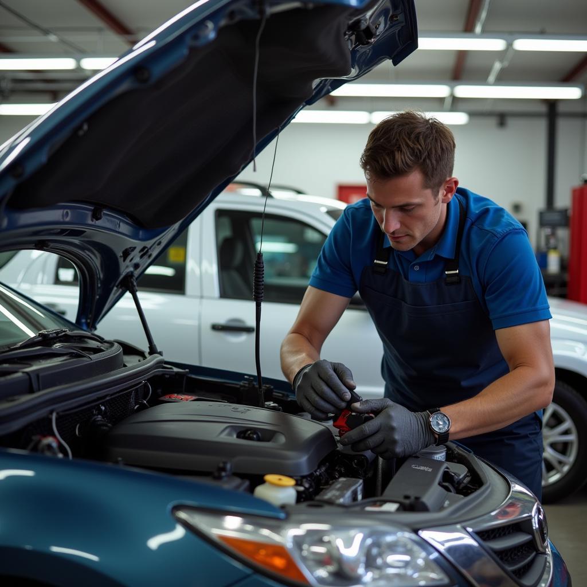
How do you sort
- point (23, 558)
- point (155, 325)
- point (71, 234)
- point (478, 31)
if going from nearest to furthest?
point (23, 558)
point (71, 234)
point (155, 325)
point (478, 31)

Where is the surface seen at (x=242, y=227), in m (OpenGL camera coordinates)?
(-0.29, 0.38, -3.66)

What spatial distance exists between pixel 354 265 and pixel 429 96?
23.3 ft

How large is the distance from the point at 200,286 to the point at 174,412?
1928 mm

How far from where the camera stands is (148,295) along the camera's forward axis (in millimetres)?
3428

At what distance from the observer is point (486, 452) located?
1.88 meters

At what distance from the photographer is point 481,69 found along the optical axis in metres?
10.5

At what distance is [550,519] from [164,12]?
755 centimetres

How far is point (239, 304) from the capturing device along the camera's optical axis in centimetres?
331

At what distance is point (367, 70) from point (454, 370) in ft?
2.93

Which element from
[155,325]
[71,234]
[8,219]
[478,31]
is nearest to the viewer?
[8,219]

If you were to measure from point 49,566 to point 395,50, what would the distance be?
4.85ft

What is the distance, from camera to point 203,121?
1596mm

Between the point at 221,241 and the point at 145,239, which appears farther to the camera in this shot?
the point at 221,241

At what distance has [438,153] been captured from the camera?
1.68 meters

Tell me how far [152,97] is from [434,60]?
939cm

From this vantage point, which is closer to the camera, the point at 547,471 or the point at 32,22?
the point at 547,471

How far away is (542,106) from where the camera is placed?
11.9 metres

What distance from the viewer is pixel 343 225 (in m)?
2.04

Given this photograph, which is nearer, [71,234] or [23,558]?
[23,558]

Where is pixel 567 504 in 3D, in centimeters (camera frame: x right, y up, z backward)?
(143, -110, -334)

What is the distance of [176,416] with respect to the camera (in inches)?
57.1

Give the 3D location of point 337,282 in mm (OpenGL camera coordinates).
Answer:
(141, 36, -2035)
